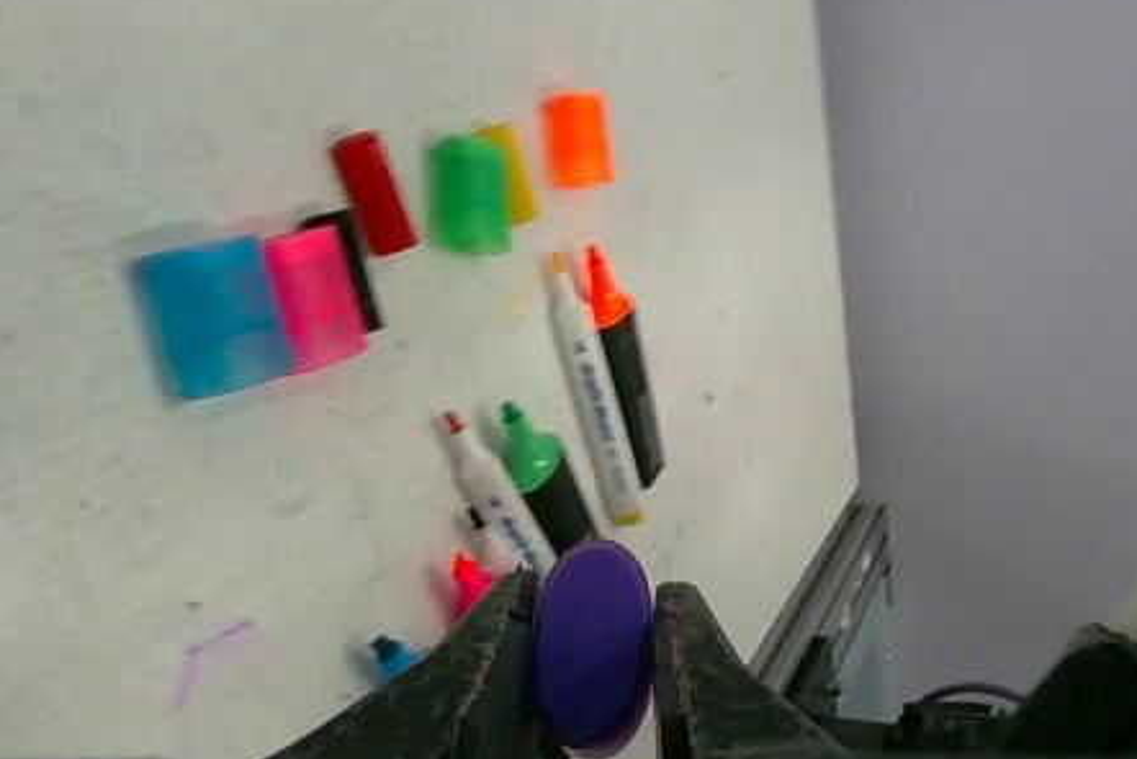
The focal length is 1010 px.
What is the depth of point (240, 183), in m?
0.229
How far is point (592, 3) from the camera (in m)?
0.382
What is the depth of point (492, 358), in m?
0.323
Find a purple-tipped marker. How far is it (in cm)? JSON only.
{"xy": [590, 677], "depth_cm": 11.8}
